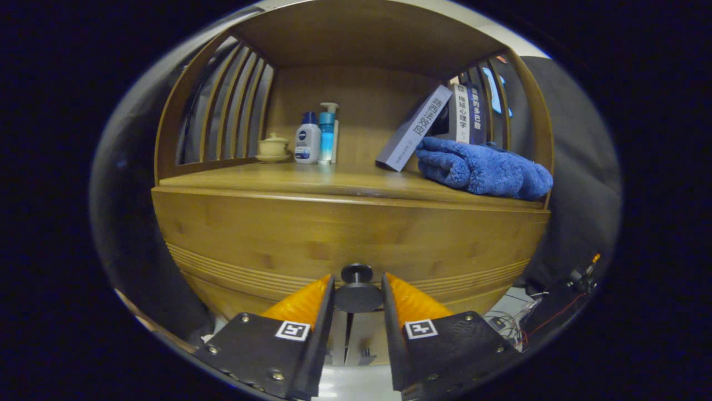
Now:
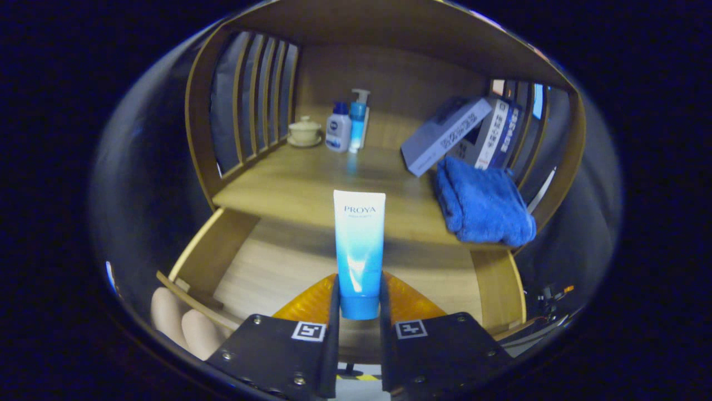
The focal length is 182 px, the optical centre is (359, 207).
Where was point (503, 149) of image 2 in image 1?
[476, 127]
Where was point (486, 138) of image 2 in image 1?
[457, 120]
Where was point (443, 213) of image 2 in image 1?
[440, 181]
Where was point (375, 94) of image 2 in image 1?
[344, 110]
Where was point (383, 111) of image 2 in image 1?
[352, 125]
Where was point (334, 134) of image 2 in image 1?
[302, 144]
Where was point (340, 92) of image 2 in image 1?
[310, 110]
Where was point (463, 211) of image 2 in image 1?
[468, 159]
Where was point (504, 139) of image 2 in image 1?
[473, 117]
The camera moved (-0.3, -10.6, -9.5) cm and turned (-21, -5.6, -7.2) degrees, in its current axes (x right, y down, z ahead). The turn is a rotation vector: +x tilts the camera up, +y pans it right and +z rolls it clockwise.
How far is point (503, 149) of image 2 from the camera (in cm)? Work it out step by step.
Match in image 1: (476, 127)
Lens distortion: too large to triangulate
Depth by eye ≈ 27.8 cm
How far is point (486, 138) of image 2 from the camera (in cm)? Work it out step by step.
Match in image 1: (457, 120)
Lens distortion: too large to triangulate
Depth by eye ≈ 27.8 cm
